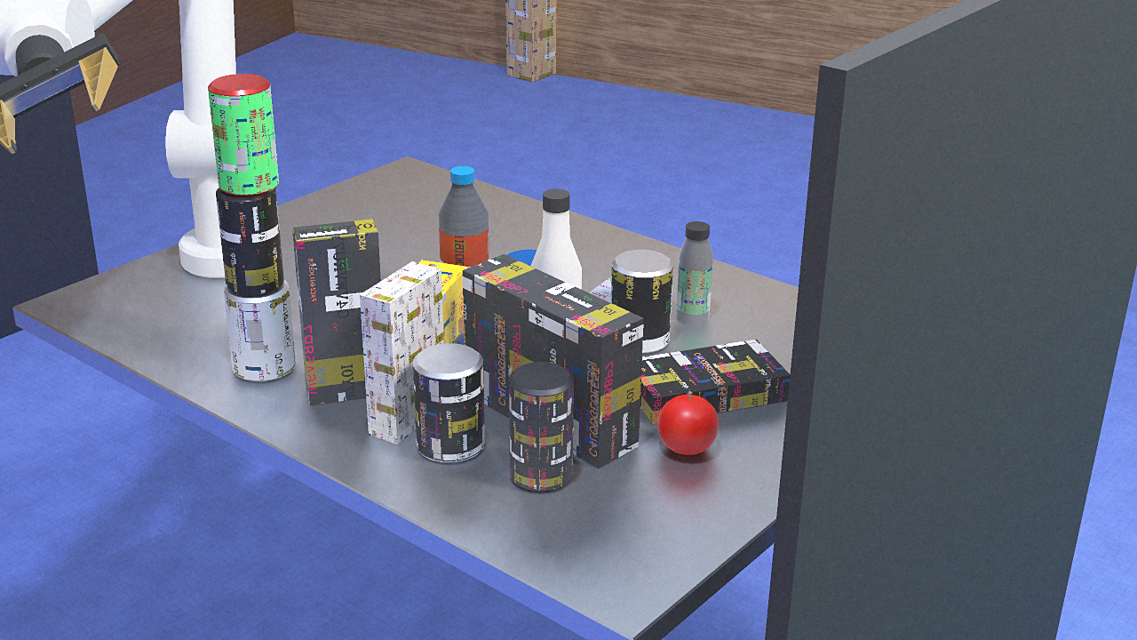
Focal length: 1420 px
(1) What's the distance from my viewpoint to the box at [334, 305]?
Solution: 1.57 metres.
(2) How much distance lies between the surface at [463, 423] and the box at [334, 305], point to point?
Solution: 0.21 metres.
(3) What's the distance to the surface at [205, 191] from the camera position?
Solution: 1.88 metres.
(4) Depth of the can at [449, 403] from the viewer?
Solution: 1.48 metres.
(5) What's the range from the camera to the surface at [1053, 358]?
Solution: 1.47 metres.
